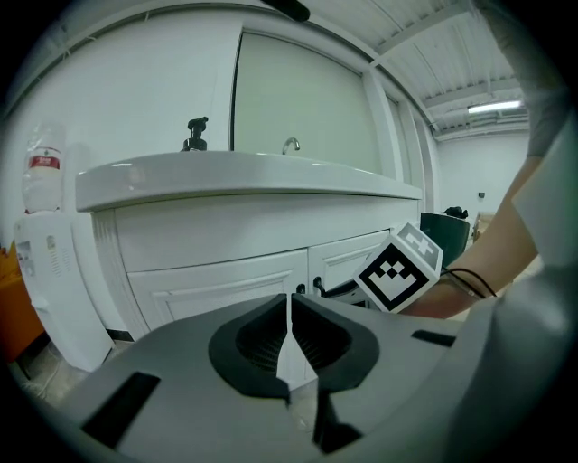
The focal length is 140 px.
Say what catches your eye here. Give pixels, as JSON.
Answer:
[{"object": "white water dispenser", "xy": [41, 271]}]

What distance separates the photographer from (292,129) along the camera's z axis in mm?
844

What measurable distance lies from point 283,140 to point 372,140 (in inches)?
43.77

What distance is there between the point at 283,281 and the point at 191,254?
14.8 cm

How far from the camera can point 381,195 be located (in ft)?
1.01

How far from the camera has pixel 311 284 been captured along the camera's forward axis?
250 mm

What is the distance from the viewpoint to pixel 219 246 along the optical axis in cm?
17.3

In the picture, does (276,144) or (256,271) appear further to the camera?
(276,144)

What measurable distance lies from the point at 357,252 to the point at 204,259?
30.4 centimetres

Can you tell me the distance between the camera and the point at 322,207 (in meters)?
0.24

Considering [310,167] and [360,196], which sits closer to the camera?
[310,167]

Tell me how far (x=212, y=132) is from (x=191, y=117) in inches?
5.71

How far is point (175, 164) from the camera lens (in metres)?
0.11

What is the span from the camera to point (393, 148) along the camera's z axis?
45.91 inches

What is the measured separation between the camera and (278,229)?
206mm

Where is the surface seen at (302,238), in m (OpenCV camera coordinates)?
(0.022, 0.014, 0.226)

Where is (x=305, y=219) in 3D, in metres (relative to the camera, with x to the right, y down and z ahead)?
(0.028, -0.018, 0.225)

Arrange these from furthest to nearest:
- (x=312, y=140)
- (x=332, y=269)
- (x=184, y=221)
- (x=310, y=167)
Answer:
(x=312, y=140)
(x=332, y=269)
(x=310, y=167)
(x=184, y=221)
